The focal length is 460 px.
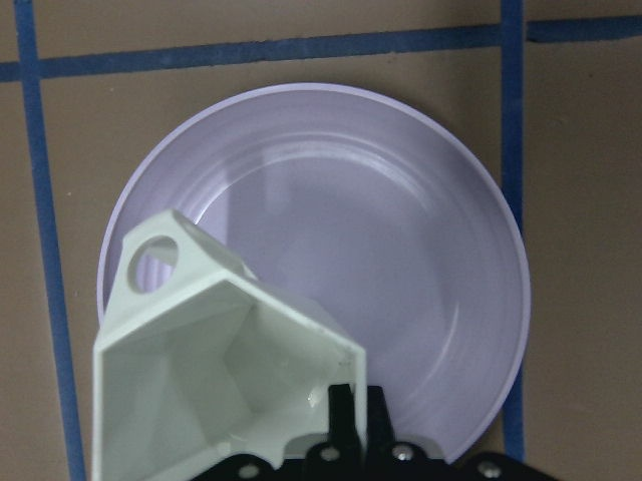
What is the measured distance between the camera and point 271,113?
0.207m

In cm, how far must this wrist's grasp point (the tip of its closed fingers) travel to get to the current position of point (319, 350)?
5.2

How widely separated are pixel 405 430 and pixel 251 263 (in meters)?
0.114

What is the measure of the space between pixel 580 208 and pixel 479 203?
55 mm

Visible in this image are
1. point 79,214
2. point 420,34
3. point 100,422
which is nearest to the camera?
point 100,422

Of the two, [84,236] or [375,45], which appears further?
[84,236]

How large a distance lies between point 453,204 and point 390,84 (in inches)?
2.55

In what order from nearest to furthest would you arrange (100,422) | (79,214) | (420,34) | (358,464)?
(358,464)
(100,422)
(420,34)
(79,214)

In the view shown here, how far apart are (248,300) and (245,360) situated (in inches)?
1.33

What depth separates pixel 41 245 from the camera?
0.245m

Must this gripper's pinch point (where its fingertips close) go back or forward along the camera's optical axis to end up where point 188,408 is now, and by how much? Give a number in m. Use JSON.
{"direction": "forward", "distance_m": 0.021}

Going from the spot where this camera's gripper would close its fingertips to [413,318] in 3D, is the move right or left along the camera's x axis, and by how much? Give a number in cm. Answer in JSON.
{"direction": "right", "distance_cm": 3.2}

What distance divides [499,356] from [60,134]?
242 millimetres

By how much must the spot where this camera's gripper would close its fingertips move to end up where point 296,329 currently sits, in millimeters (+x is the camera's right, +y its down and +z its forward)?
(-25, -18, 51)

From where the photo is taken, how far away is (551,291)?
0.227 meters

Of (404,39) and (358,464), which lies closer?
(358,464)

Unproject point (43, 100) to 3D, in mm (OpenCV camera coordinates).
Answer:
(-143, -71, 235)

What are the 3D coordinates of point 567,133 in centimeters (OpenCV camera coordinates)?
(11.4, -5.0, 21.8)

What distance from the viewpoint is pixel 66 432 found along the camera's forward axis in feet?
0.847

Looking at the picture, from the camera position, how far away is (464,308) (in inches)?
8.75

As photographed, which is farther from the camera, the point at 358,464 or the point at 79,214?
the point at 79,214

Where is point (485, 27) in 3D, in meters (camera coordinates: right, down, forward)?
(0.074, -0.098, 0.214)

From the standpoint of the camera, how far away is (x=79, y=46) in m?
0.230

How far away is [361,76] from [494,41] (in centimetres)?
6.3

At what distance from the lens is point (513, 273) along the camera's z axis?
0.207 metres

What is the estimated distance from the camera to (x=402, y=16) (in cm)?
21.7

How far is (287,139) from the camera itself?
0.711ft
